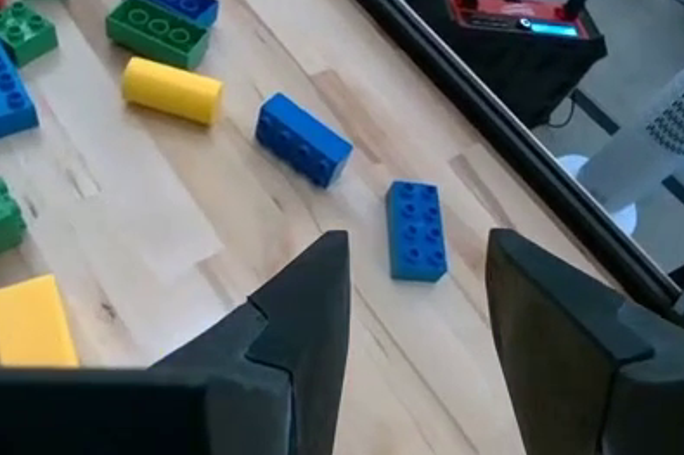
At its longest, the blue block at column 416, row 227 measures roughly 2.6 inches.
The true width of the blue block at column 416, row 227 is 1.4 inches.
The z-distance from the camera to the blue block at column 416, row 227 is 14.3 inches.
